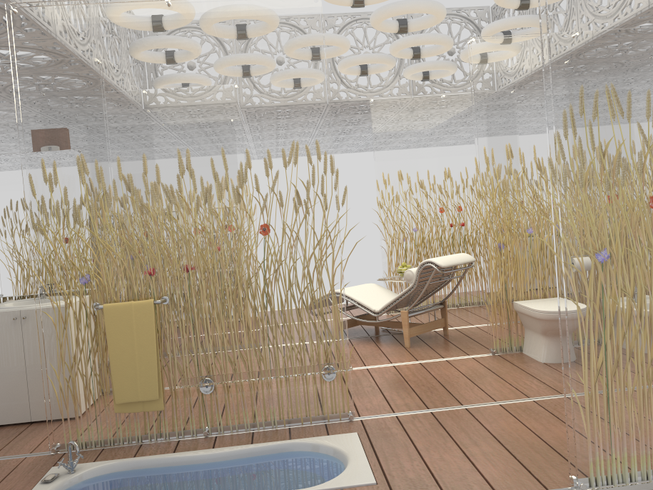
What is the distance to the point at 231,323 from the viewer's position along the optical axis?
3785 millimetres

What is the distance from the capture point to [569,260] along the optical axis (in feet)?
8.67

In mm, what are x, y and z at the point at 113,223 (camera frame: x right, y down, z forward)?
(-1242, -127, 3705)

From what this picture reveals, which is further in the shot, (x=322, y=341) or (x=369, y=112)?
(x=369, y=112)

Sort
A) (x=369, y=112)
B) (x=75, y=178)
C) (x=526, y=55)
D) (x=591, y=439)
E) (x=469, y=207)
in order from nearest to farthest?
(x=591, y=439) → (x=75, y=178) → (x=526, y=55) → (x=469, y=207) → (x=369, y=112)

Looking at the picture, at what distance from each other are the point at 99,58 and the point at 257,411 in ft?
7.41

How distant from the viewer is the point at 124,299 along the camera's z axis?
373 cm

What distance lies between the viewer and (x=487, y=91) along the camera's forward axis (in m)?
5.12

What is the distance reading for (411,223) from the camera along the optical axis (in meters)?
7.65

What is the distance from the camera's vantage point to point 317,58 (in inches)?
148

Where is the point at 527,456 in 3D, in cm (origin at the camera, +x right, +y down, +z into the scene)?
(99, 105, 312)

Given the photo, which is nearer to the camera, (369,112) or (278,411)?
(278,411)

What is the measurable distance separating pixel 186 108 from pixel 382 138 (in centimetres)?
417

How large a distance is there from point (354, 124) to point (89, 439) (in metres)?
8.27

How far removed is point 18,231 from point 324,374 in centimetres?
269

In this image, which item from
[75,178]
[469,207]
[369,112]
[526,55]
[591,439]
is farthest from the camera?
[369,112]

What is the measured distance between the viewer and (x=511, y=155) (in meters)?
5.16

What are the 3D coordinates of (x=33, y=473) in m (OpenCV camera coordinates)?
(-1.58, 1.24, 3.46)

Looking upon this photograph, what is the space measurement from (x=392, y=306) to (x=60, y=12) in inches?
143

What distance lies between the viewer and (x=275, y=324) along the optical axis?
3808mm

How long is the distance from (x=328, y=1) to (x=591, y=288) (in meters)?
3.47

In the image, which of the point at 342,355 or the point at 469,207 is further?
the point at 469,207

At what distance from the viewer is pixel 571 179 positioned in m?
2.63
